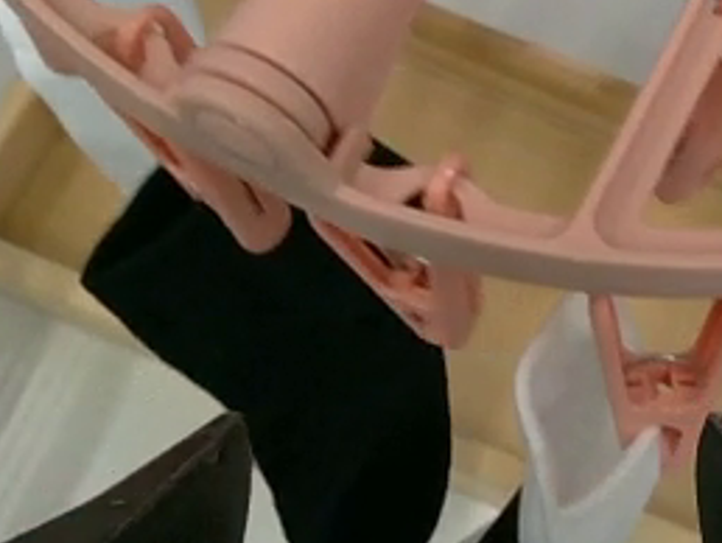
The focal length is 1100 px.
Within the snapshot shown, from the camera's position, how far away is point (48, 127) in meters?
0.618

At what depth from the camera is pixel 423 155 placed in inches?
24.83

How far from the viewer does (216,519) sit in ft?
0.432

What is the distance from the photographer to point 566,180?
2.045 ft

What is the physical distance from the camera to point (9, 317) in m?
0.602

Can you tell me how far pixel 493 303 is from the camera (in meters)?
0.598

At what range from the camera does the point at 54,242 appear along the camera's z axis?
0.615 m

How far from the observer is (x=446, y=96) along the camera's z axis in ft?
2.113
